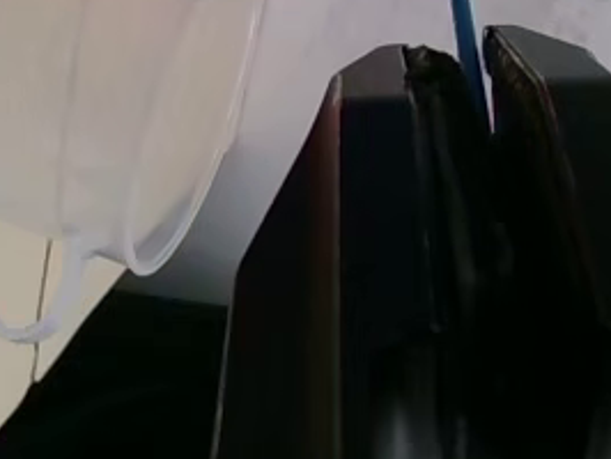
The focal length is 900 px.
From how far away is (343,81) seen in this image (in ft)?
0.267

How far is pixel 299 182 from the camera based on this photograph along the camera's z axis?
7.4 cm

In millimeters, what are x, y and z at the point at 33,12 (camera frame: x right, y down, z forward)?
(-62, -49, 204)

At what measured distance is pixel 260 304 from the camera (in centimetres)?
6.9

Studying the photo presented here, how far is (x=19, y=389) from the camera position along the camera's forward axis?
0.495 metres

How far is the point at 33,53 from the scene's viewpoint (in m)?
0.206

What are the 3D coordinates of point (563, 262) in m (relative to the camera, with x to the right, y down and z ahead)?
(0.018, 0.002, 0.063)

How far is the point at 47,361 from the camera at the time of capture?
0.524m

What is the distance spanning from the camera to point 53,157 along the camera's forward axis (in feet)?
0.698

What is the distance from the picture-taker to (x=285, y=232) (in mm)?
71

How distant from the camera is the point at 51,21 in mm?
204
